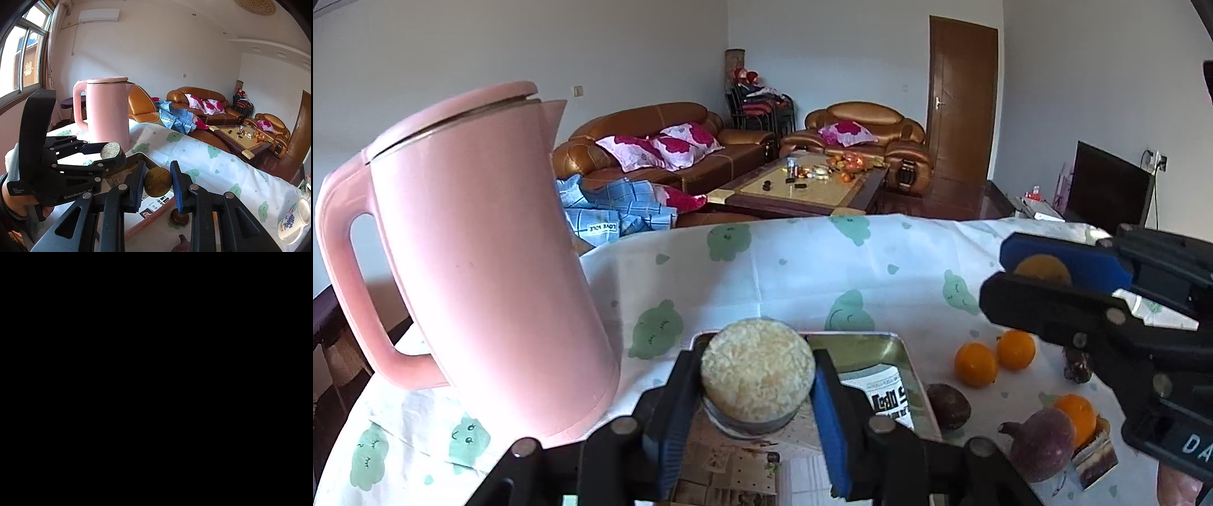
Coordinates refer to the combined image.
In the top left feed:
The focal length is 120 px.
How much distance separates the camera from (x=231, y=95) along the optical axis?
3502 mm

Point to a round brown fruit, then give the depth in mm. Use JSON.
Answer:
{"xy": [158, 182], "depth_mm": 97}

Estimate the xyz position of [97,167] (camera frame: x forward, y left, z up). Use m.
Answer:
(0.131, 0.074, -0.042)

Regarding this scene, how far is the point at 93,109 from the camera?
281mm

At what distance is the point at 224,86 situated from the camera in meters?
3.196

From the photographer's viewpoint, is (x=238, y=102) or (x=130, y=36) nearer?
(x=130, y=36)

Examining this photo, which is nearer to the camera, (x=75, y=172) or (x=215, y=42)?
(x=75, y=172)

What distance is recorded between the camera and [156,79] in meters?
2.419

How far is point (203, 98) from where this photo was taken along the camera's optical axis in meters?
2.669

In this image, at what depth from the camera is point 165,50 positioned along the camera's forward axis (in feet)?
7.066

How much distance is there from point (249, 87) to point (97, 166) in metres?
4.688

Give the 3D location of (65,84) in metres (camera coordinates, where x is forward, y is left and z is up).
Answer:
(1.663, 1.799, 0.959)

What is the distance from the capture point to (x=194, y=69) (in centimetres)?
261.8

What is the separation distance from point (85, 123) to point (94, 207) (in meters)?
0.366

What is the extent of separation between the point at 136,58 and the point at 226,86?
2.961m

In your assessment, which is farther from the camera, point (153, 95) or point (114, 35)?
point (153, 95)

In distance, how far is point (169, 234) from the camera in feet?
0.535

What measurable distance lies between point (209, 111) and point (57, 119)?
3094 millimetres
